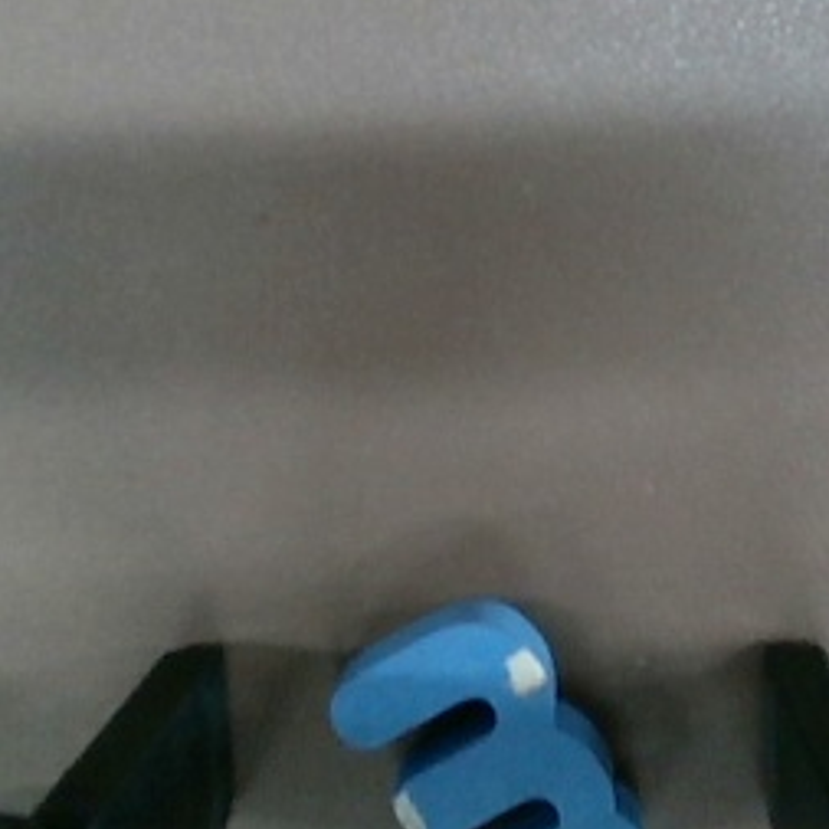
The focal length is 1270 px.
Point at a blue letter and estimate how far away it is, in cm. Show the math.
Position in the image: (496, 768)
Edge pixels: (399, 822), (586, 713)
Size in the image = sqrt((586 - 399)^2 + (822 - 713)^2) = 216 px
Actual size ≈ 2.4 cm
Depth = focal length * actual size / size in the image = 1270 * 2.4 / 216 = 14.1 cm
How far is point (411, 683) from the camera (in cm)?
14.2
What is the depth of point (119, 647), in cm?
14.7
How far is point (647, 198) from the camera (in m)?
0.142
